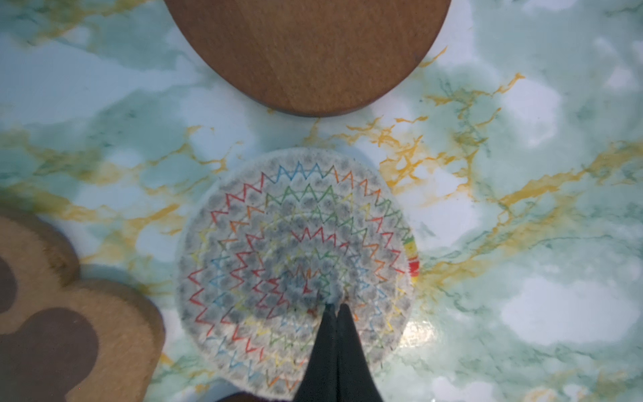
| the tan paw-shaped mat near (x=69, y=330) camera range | 9.0cm. |
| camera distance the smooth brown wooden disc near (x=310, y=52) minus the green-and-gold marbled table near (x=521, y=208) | -3.0cm. |
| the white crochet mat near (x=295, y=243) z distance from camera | 9.5cm. |
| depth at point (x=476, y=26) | 9.9cm. |
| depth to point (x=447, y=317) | 11.5cm. |
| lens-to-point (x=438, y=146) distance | 10.4cm. |
